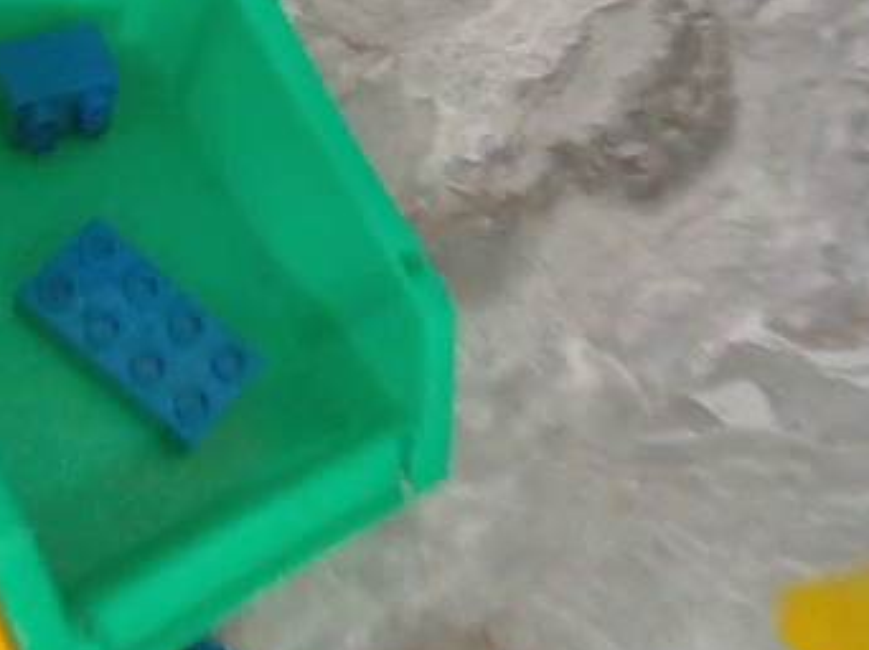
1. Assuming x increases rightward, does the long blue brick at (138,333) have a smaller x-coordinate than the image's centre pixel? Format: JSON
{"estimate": "yes"}
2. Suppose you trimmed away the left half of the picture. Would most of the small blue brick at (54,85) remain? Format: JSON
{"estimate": "no"}
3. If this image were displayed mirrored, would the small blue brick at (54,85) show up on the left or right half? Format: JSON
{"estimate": "right"}
